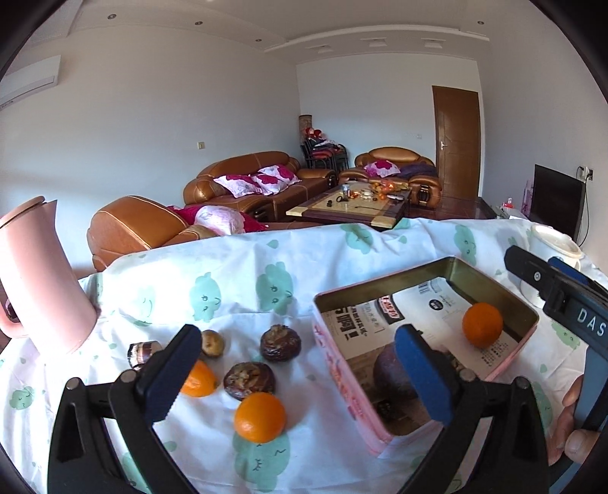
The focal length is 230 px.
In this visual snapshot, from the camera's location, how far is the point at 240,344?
0.708 feet

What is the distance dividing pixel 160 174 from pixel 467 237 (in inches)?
102.88

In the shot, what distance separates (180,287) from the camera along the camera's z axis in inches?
10.80

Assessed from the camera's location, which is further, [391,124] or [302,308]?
[391,124]

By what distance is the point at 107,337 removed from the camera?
0.705ft

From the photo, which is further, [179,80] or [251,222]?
[179,80]

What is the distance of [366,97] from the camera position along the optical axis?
11.056 feet

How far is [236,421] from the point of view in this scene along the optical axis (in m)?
0.13

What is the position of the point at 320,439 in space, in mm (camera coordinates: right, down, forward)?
(16, 127, 129)

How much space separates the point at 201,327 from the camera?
24.5 cm

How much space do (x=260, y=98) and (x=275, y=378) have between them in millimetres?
3978

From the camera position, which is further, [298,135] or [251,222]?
[298,135]

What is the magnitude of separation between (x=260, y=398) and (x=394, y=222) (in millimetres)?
1464

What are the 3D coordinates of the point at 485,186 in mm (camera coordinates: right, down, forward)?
(3358, -1310, 2990)

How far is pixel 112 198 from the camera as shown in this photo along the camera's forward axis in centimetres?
163.2

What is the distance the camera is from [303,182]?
3.06 m

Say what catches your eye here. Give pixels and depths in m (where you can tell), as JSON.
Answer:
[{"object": "dark purple fruit", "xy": [390, 374], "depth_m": 0.140}, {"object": "white cloth", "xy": [266, 277], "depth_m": 0.273}, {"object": "pink tin", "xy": [342, 365], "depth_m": 0.145}, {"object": "small brown fruit", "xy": [211, 342], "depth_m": 0.203}, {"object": "pink kettle", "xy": [38, 280]}]

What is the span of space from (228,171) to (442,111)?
374.9 centimetres
